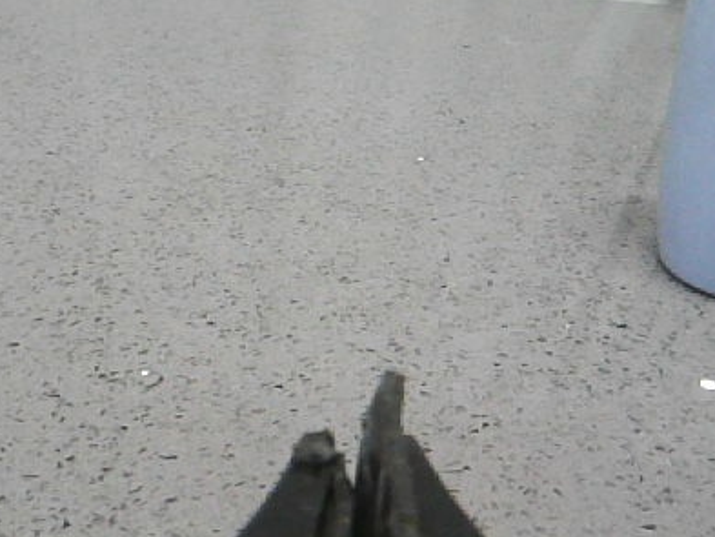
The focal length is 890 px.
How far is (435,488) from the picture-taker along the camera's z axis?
99 millimetres

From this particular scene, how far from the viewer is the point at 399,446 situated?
0.11m

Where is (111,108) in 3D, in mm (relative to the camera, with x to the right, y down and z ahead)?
(-117, -76, 429)

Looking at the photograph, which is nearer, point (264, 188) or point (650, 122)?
point (264, 188)

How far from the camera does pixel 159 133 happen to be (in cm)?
40.4

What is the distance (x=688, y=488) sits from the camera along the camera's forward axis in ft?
0.71

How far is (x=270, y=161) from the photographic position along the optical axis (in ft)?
1.26

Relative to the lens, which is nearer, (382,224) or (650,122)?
(382,224)

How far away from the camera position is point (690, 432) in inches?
9.32

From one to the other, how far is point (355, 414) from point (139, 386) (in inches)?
2.29

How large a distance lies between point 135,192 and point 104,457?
0.16 metres

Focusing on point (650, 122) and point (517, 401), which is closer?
point (517, 401)

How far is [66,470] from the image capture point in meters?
0.21

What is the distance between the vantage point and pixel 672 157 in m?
0.30

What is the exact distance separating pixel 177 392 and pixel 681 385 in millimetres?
143

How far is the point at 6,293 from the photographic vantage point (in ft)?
0.90

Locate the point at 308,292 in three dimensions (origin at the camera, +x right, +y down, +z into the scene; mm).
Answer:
(-16, 8, 289)

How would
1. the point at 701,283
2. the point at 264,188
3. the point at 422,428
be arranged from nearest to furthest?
the point at 422,428, the point at 701,283, the point at 264,188

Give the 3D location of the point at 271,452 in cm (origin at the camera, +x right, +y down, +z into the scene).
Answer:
(-2.1, 4.5, 21.8)

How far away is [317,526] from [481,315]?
0.645 feet

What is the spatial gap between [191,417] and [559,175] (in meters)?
0.23

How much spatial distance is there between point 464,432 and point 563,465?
0.085 feet

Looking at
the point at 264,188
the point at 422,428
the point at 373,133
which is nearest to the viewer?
the point at 422,428
